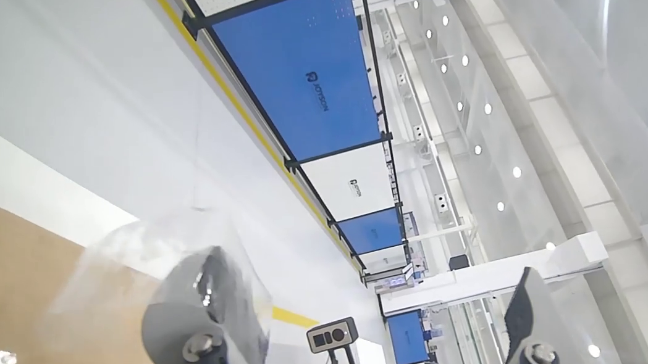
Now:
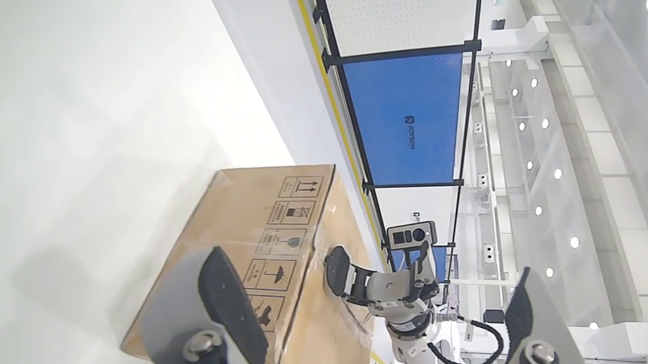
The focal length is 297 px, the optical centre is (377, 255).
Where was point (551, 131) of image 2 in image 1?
[472, 67]
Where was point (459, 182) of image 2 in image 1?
[388, 136]
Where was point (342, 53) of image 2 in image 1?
[207, 12]
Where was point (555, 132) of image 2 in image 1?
[476, 67]
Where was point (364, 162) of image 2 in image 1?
[278, 138]
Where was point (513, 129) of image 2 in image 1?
[436, 73]
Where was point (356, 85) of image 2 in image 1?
[236, 48]
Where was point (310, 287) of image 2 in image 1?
out of view
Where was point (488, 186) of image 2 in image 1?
[425, 136]
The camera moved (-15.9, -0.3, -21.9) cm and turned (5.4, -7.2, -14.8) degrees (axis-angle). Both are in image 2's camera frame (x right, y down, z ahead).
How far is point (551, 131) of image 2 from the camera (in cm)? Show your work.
In image 1: (472, 67)
Lens distortion: small
Corrected for the turn = (472, 67) rotated by (-5.4, 7.2, 14.8) degrees = (551, 129)
Disparity in y = 129 - 131 = -2 px, too small to triangulate
Depth by eye ≈ 631.1 cm
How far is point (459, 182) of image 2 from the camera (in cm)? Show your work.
In image 1: (388, 136)
Lens distortion: small
Corrected for the turn = (388, 136) rotated by (-5.4, 7.2, 14.8) degrees = (451, 177)
Disparity in x = 451 - 459 = -8 px, too small to triangulate
Depth by eye ≈ 331.9 cm
